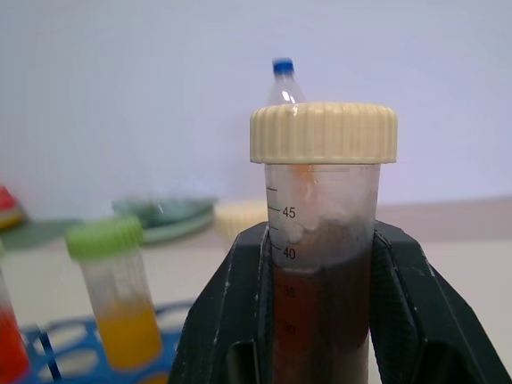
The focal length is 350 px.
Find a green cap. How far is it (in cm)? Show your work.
Position in the image: (108, 238)
Edge pixels: (67, 246), (142, 231)
Size in the image = √((142 - 67)² + (246 - 231)²) = 76 px
Real size ≈ 3.4 cm
Depth = focal length · real size / size in the image = 350 · 3.4 / 76 = 15.7 cm
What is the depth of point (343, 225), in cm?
7.4
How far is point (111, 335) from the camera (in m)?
0.17
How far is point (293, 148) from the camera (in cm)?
7.0
